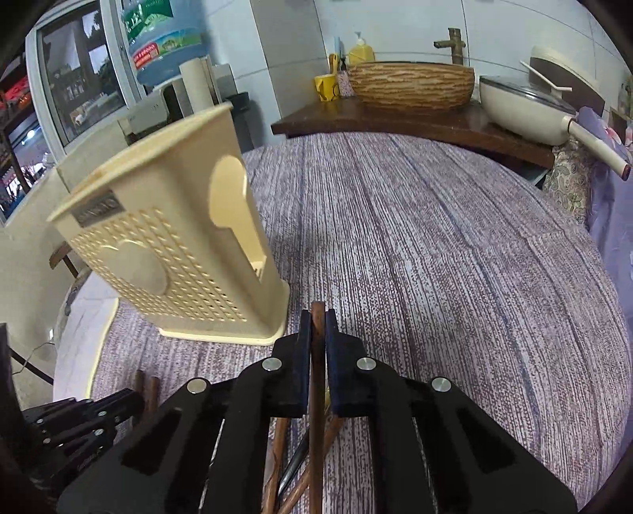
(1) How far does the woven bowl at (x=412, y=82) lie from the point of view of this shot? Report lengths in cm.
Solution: about 42.6 centimetres
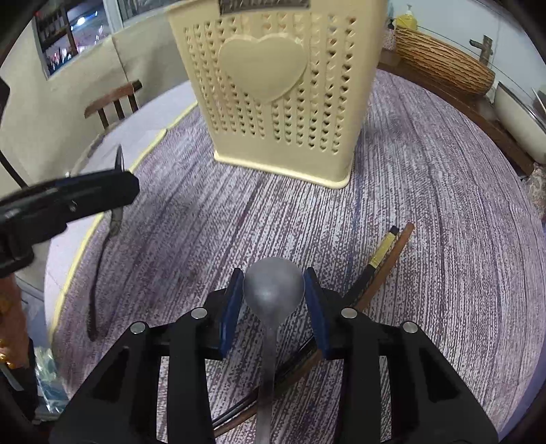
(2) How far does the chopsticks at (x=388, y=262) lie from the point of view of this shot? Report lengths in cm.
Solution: about 12.8 centimetres
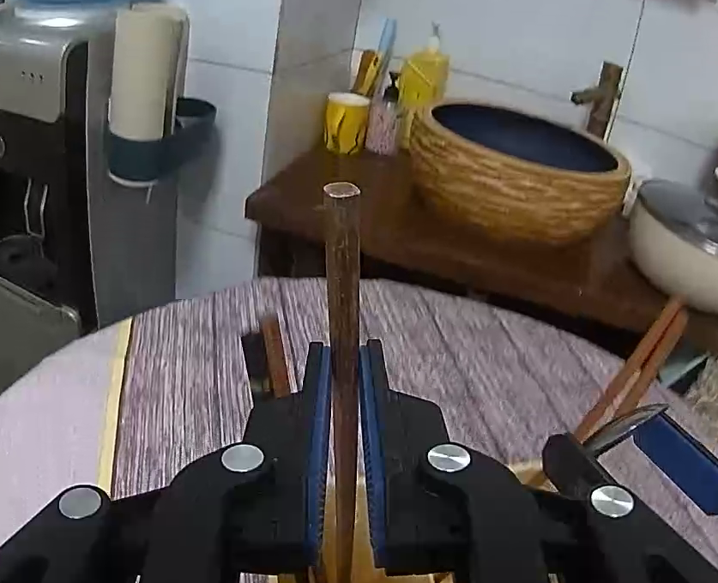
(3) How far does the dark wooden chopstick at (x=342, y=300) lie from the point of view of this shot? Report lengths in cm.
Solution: about 11.2 centimetres
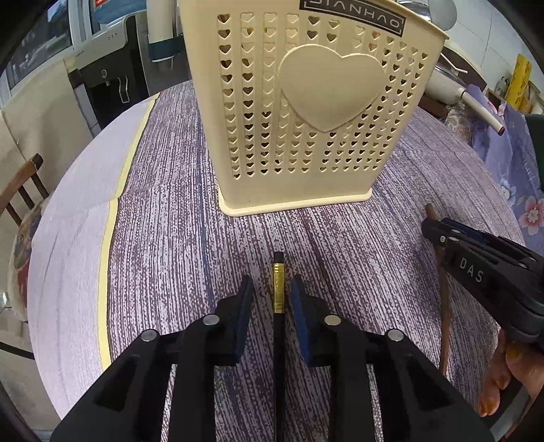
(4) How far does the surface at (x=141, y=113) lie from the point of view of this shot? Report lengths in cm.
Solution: about 26.2 centimetres
